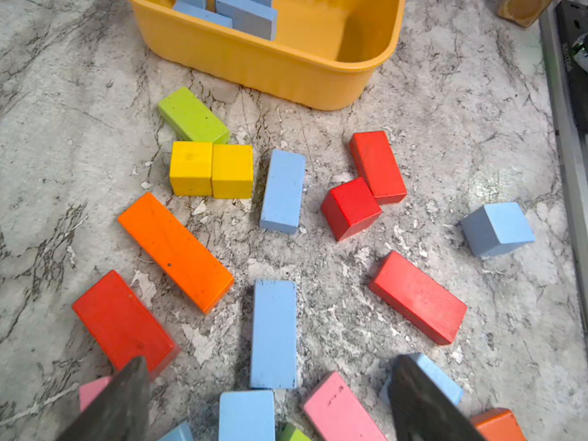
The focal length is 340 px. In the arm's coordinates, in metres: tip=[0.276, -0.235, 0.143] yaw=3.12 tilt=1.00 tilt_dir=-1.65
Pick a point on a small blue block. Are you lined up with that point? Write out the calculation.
Small blue block: pixel (245, 427)
Where the gripper would land, going straight down: (244, 380)
Gap right in the picture: about 0.000 m
Gap up in the picture: about -0.021 m
Picture right, in the arm's axes = (cos(yaw), sin(yaw)) = (cos(3.12), sin(3.12)) = (-1.000, 0.022)
Picture up, in the arm's axes = (-sin(yaw), cos(yaw)) = (-0.022, -1.000)
Move = gap right * picture right + gap up * picture up = 0.000 * (-1.000, 0.022) + (-0.021) * (-0.022, -1.000) = (0.000, 0.021) m
Target = tip + move = (0.276, -0.235) + (0.000, 0.021) = (0.276, -0.214) m
Distance to move = sqrt(0.000^2 + 0.021^2) = 0.021 m
Lined up (within 0.02 m)? 0.021 >= 0.02, so no
